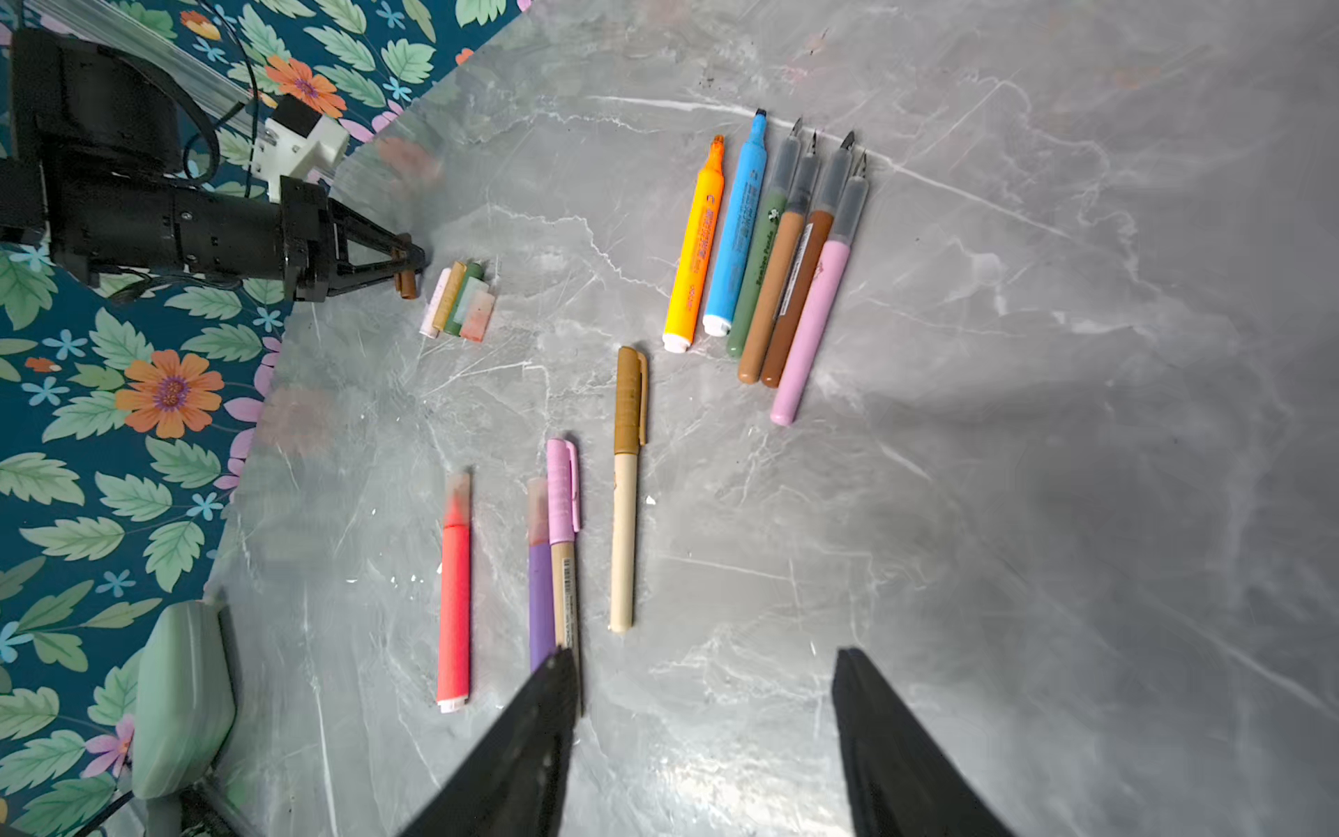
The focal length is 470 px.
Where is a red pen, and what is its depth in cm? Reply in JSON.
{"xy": [453, 646], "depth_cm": 27.5}
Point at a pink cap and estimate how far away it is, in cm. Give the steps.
Pixel: (565, 492)
Edge pixels: (561, 439), (564, 542)
Size in pixels = √((564 - 561)² + (542 - 439)²) = 103 px
Real size ≈ 5.5 cm
Distance from the camera = focal length × real size / size in pixels = 470 × 5.5 / 103 = 25.1 cm
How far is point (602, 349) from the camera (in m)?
0.29
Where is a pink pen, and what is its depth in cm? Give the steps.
Pixel: (834, 254)
Edge pixels: (778, 424), (866, 160)
Size in pixels = √((866 - 778)² + (424 - 160)²) = 278 px
Real size ≈ 12.2 cm
Distance from the camera = focal length × real size / size in pixels = 470 × 12.2 / 278 = 20.6 cm
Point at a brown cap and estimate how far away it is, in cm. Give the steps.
Pixel: (630, 396)
Edge pixels: (629, 452), (632, 348)
Size in pixels = √((632 - 629)² + (452 - 348)²) = 104 px
Real size ≈ 5.5 cm
Distance from the camera = focal length × real size / size in pixels = 470 × 5.5 / 104 = 24.9 cm
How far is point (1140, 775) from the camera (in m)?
0.13
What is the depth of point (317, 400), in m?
0.52
